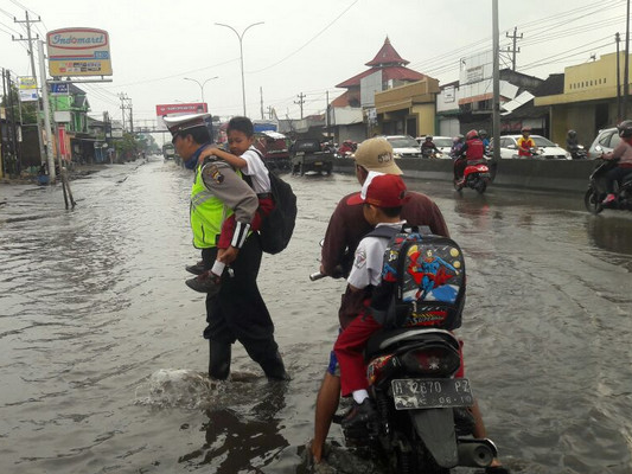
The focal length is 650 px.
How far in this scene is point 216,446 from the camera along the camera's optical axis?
3.50 meters

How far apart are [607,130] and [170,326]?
463 inches

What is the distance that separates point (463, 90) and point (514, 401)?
41.7 metres

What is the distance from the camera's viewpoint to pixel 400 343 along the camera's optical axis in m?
2.68

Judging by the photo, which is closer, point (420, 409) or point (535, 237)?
point (420, 409)

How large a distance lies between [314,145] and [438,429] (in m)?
28.2

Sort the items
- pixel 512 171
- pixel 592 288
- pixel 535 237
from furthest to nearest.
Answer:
1. pixel 512 171
2. pixel 535 237
3. pixel 592 288

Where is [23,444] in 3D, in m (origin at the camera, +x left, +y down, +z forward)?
(1.60, 1.14, 3.57)

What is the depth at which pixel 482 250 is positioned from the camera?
8654 millimetres

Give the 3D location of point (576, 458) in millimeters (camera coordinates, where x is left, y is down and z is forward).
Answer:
(-1264, 1072, 3169)

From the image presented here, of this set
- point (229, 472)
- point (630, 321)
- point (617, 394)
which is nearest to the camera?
point (229, 472)

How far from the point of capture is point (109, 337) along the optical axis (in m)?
5.56

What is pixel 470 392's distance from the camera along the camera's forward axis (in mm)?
2621

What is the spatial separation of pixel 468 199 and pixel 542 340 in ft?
36.7

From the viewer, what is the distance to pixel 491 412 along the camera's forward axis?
3.71 meters

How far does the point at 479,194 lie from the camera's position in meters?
16.8

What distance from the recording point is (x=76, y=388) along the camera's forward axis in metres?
4.42

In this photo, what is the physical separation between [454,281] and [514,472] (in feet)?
3.51

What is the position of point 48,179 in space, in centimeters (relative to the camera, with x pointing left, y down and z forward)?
(1284, -275, 3134)

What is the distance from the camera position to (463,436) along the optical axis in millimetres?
2814

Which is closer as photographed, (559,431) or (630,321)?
(559,431)

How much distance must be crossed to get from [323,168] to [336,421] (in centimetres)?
2763

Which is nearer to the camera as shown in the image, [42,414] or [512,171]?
[42,414]
